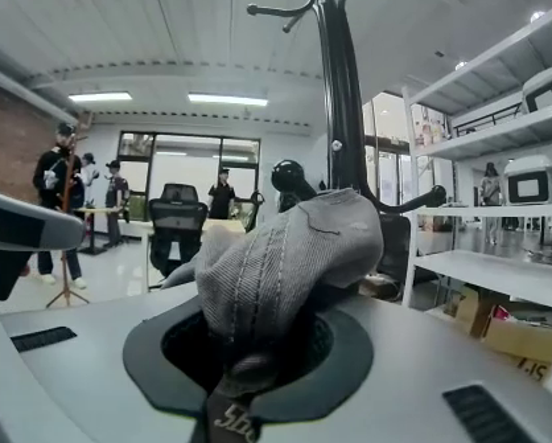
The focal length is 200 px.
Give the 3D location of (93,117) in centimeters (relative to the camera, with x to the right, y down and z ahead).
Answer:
(-419.9, -221.5, 301.7)

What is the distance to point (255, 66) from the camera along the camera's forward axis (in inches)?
84.29

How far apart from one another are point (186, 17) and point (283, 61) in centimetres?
129.8

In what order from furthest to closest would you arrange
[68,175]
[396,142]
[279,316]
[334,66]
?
[396,142], [68,175], [334,66], [279,316]

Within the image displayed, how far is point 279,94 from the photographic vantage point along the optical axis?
2845 mm

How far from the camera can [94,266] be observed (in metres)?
2.130

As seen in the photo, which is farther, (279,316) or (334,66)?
(334,66)

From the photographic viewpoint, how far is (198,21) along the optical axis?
4.256 feet

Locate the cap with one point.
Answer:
(284, 257)

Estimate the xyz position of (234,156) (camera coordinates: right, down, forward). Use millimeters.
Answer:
(-842, -1310, 3845)

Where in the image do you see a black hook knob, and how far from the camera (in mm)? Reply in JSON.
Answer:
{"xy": [287, 177], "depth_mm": 119}

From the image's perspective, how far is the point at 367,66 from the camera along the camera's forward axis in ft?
6.678

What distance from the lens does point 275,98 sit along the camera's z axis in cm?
299.3

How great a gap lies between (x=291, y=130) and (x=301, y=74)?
165.7cm

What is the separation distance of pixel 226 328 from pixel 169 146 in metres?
4.399

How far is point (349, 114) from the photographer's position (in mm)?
213

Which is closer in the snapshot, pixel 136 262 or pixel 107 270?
pixel 107 270

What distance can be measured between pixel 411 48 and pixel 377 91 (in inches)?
39.83

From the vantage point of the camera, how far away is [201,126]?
359.9 centimetres
